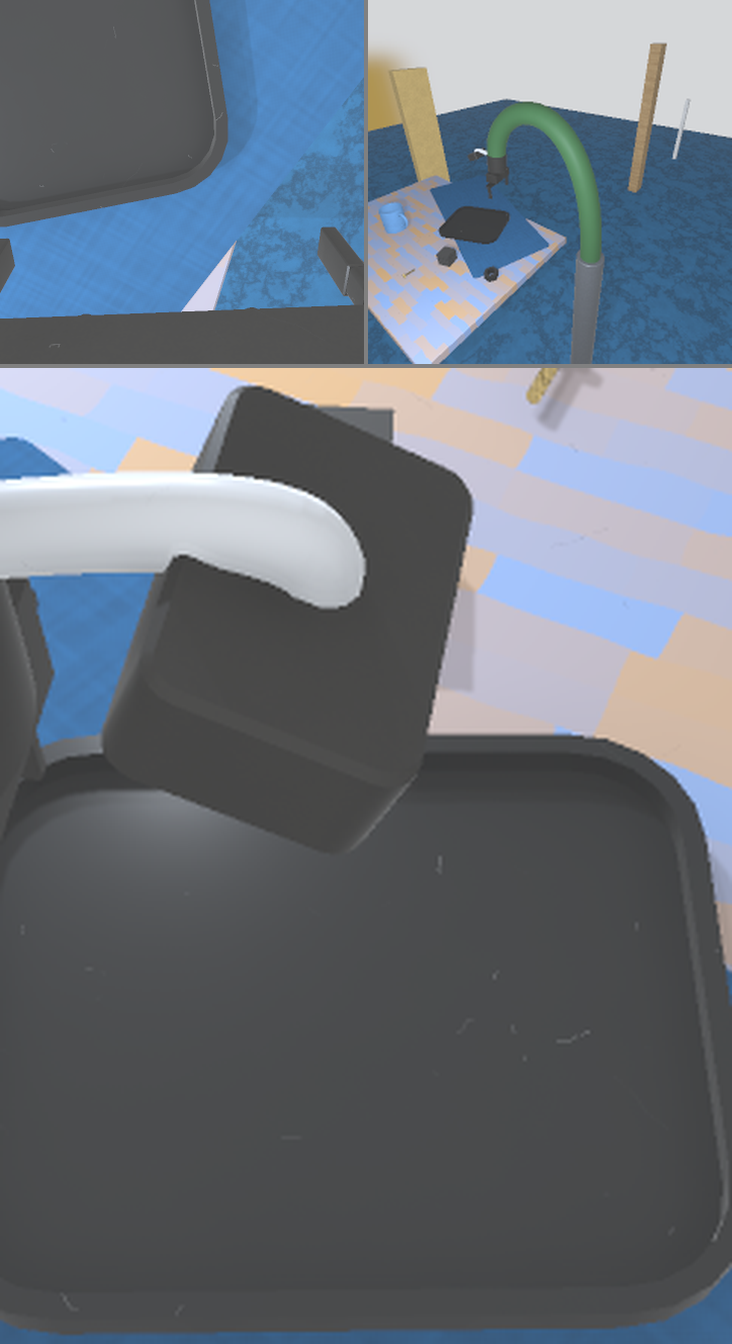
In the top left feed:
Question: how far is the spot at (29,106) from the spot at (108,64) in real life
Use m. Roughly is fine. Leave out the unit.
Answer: 0.05

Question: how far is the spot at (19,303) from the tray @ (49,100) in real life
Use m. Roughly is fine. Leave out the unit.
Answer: 0.15

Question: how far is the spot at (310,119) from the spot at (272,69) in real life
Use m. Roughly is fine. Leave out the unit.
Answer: 0.04

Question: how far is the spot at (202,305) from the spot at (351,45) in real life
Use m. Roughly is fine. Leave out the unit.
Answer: 0.20

